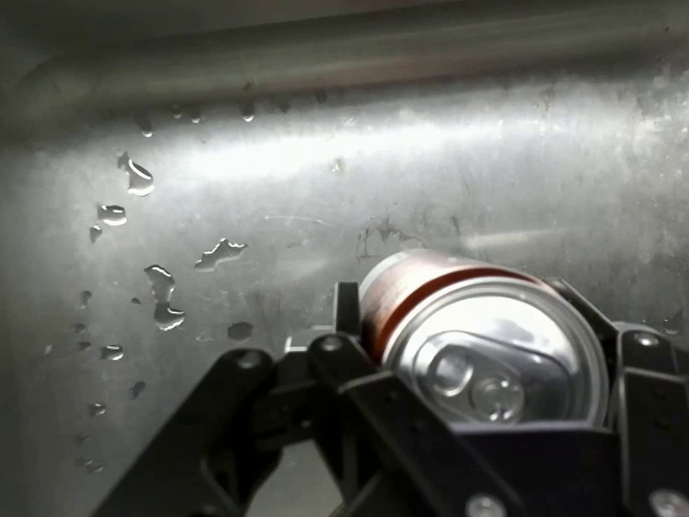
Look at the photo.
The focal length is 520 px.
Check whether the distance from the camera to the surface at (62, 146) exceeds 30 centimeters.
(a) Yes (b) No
(b) No
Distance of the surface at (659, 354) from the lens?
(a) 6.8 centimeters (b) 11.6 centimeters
(b) 11.6 centimeters
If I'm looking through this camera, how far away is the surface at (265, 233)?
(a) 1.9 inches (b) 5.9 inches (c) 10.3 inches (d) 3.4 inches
(c) 10.3 inches
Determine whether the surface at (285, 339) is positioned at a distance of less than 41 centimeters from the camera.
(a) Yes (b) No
(a) Yes
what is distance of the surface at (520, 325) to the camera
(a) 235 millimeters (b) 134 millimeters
(b) 134 millimeters
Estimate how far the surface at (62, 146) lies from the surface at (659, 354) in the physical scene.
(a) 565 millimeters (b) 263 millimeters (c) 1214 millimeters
(b) 263 millimeters
